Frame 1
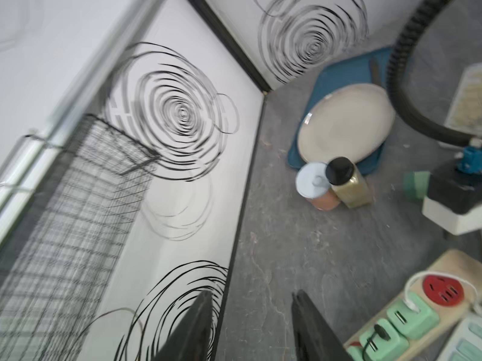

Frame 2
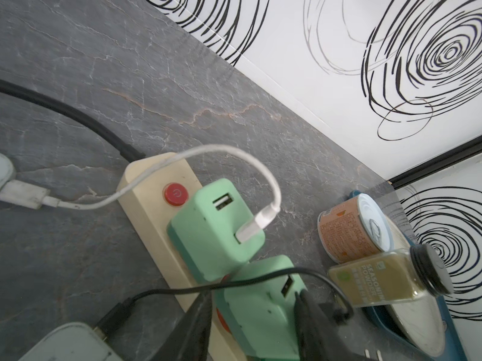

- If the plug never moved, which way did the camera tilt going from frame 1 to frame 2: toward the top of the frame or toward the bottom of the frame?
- Toward the bottom of the frame
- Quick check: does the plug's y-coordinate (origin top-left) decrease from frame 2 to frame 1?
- No
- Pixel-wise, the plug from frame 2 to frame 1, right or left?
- Right
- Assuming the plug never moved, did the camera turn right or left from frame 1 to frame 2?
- Right
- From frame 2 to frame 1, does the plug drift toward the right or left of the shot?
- Right
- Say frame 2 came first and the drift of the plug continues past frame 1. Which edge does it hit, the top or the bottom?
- The bottom
